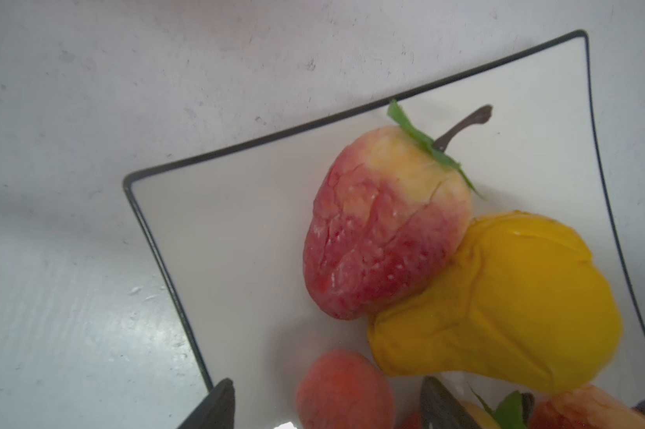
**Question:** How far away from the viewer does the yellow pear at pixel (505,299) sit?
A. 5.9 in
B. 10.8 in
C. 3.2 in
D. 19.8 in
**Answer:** C

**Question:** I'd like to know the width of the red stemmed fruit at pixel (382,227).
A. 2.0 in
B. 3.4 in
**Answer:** A

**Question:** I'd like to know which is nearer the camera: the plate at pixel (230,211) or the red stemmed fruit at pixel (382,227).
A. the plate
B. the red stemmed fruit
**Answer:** B

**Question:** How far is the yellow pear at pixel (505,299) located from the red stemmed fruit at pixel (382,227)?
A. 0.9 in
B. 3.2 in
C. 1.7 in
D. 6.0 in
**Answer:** C

